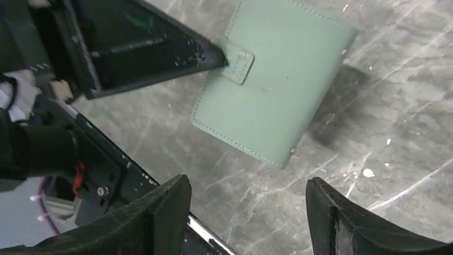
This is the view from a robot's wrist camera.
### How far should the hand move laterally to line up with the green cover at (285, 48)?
1.9cm to the right

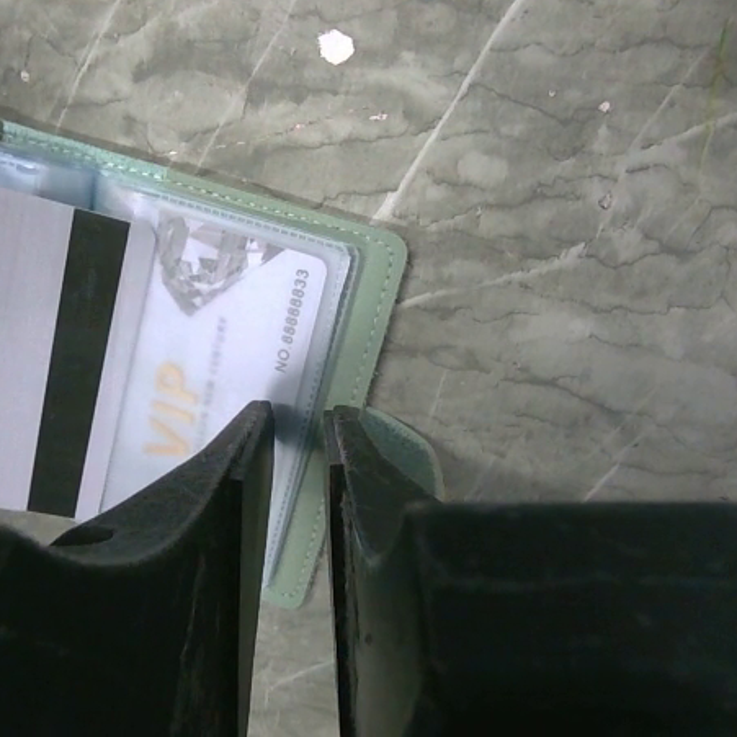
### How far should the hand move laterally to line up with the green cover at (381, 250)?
1.6cm to the right

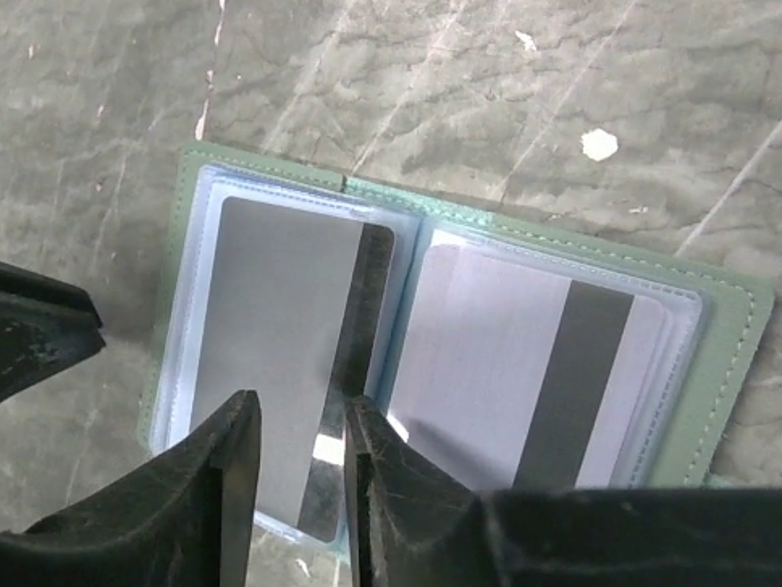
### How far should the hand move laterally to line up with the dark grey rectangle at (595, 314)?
6.4cm to the right

